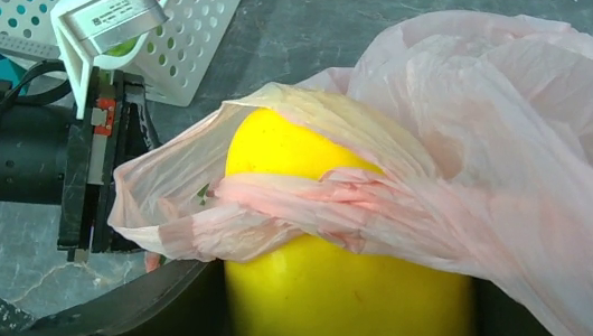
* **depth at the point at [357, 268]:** 97 mm
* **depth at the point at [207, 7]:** 407 mm
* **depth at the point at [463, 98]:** 116 mm
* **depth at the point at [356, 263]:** 98 mm
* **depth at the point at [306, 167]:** 107 mm
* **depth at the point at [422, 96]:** 119 mm
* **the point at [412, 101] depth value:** 120 mm
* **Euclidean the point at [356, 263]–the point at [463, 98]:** 51 mm
